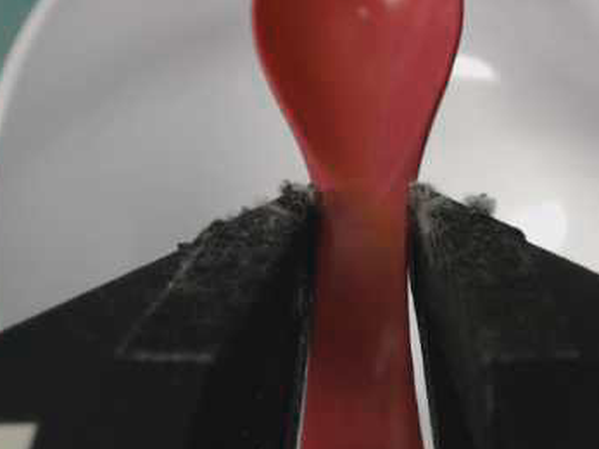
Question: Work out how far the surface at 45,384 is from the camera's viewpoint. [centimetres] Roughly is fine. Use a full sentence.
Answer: The range from the camera to the surface at 45,384 is 8 centimetres.

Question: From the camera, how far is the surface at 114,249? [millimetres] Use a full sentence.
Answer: Looking through the camera, the surface at 114,249 is about 249 millimetres away.

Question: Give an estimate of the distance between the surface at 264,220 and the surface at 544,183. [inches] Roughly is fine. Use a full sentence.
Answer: The distance from the surface at 264,220 to the surface at 544,183 is 5 inches.

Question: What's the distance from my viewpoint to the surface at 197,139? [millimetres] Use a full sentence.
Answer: The surface at 197,139 is at a depth of 256 millimetres.

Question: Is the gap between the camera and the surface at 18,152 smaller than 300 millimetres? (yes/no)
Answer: Yes.

